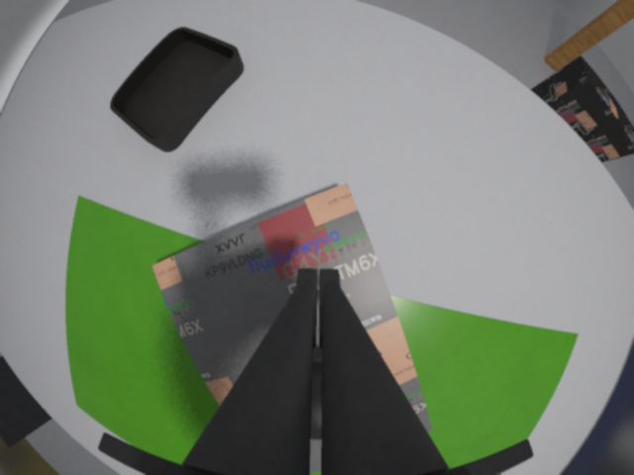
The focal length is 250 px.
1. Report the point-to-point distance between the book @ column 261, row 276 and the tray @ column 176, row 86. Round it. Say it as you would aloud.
Eight inches.
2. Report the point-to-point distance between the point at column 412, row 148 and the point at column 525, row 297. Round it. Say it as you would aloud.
Eight inches.
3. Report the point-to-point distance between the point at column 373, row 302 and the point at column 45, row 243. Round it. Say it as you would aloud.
Fifteen inches.
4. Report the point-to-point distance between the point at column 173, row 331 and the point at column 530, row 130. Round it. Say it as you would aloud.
Seventeen inches.
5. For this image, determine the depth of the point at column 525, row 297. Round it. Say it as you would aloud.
Eight inches.
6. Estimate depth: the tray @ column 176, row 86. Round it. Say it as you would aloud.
Seven inches.
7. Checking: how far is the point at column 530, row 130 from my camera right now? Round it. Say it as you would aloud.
Eight inches.
